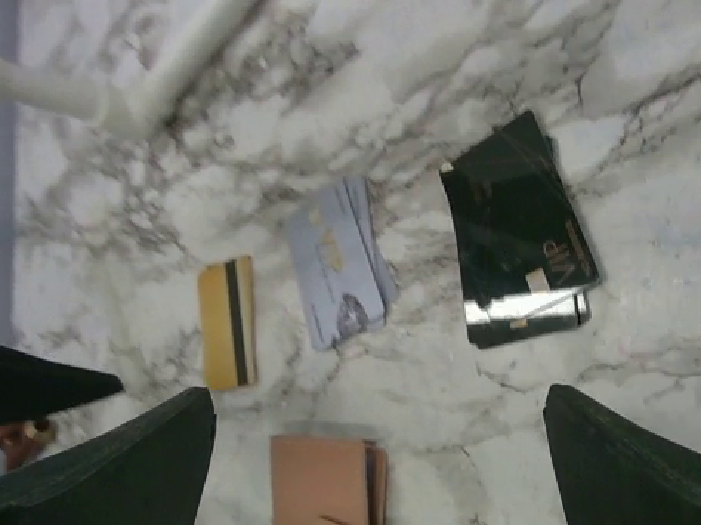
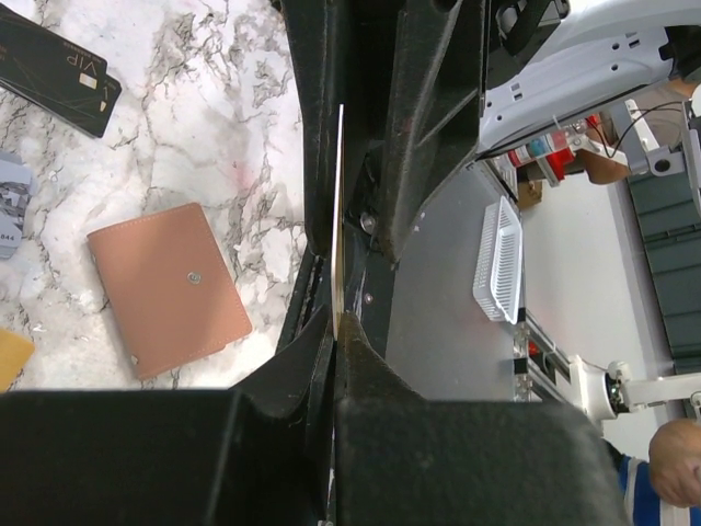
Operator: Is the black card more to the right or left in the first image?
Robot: right
